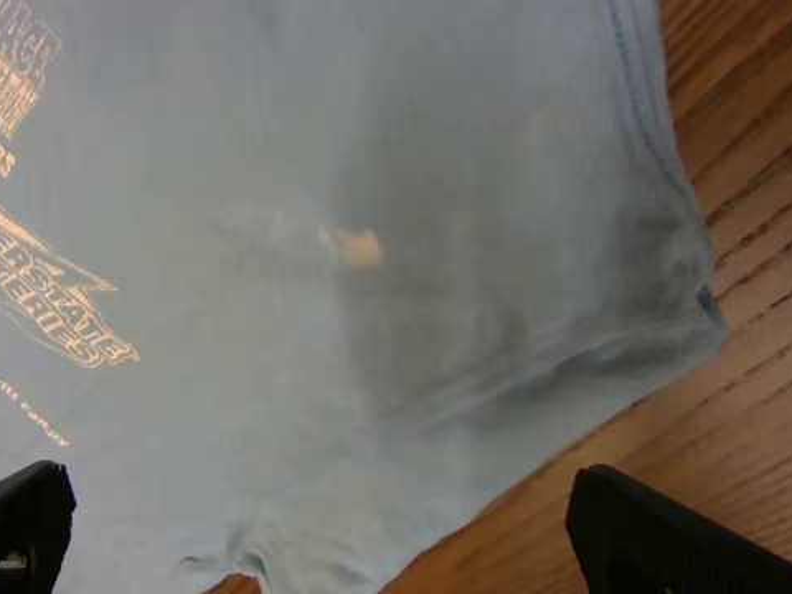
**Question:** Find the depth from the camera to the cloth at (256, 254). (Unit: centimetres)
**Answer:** about 19.1 cm

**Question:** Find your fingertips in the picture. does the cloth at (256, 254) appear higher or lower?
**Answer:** higher

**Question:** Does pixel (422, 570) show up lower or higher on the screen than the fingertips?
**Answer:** lower

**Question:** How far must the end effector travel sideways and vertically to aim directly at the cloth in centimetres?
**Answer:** left 2.3 cm, then up 0.5 cm

